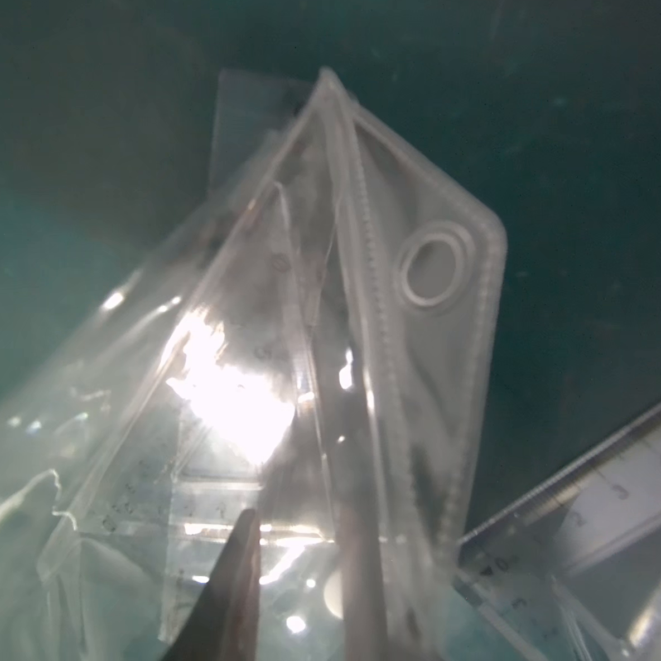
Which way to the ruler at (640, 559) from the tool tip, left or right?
right
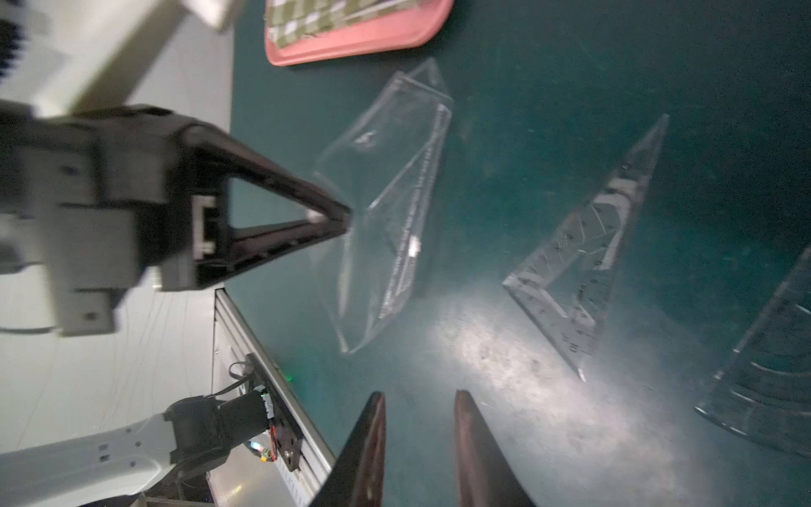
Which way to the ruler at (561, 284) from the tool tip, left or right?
right
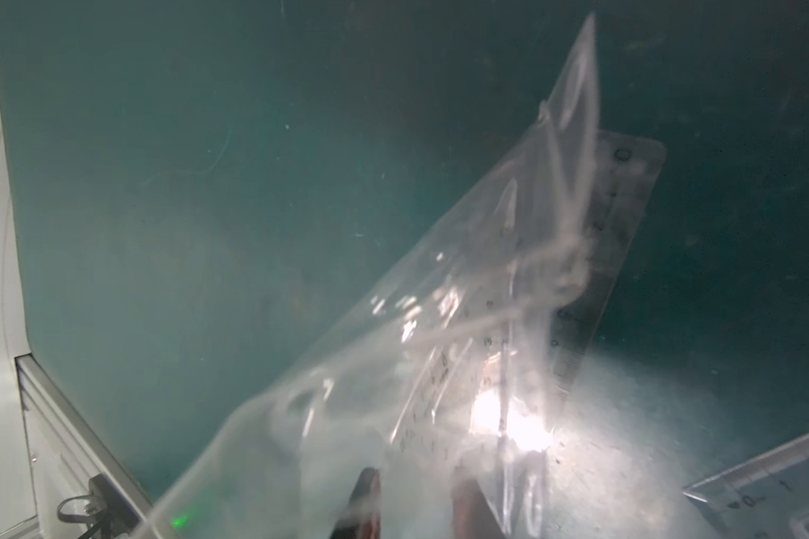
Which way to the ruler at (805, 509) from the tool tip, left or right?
right
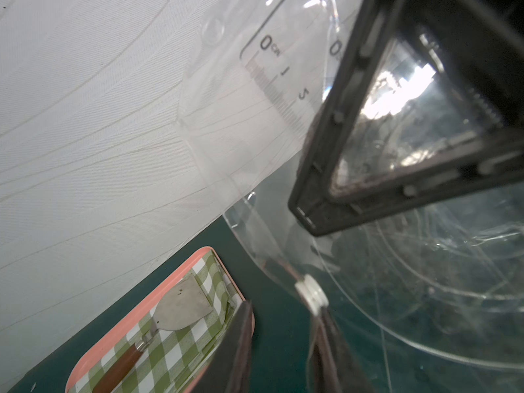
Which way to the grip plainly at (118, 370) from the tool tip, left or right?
left
